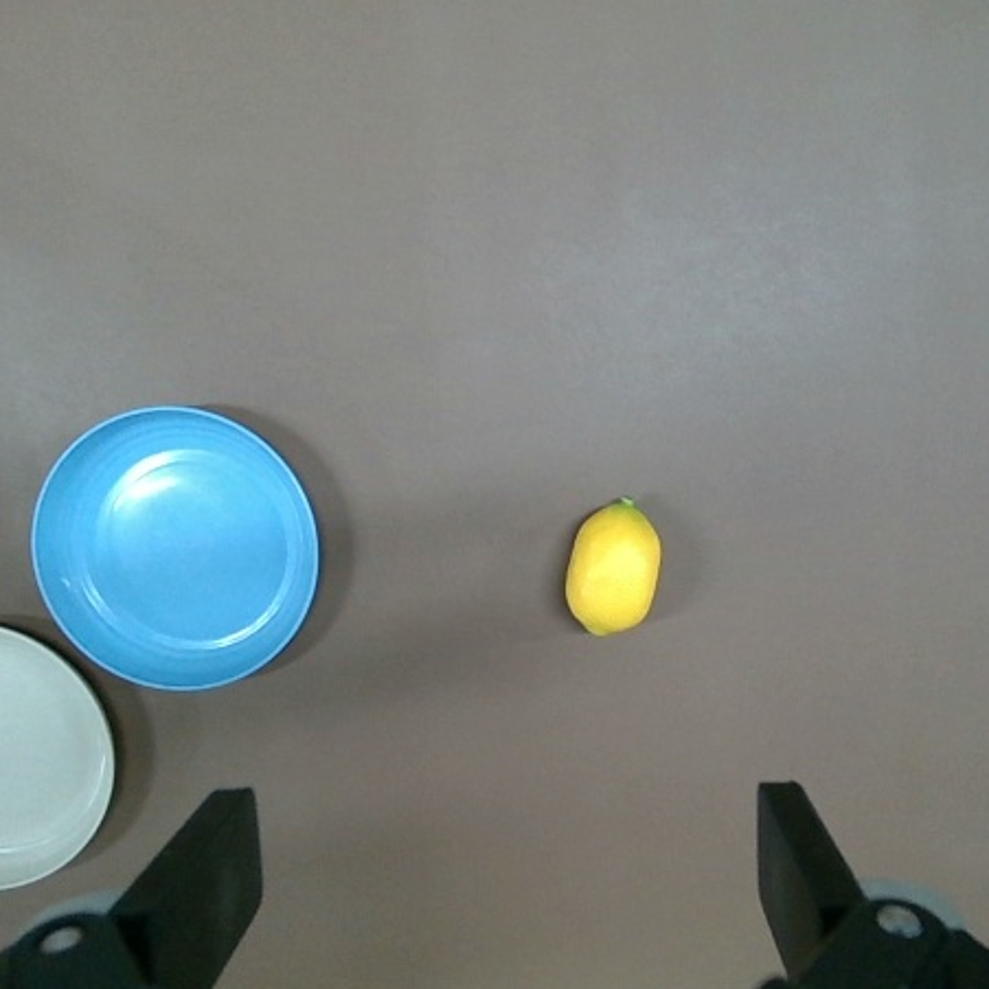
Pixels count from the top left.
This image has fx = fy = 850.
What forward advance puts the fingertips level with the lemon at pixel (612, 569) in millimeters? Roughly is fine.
368
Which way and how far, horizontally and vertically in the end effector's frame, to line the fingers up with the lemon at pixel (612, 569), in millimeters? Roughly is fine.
right by 43; down by 34
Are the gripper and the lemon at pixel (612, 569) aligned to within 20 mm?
nope
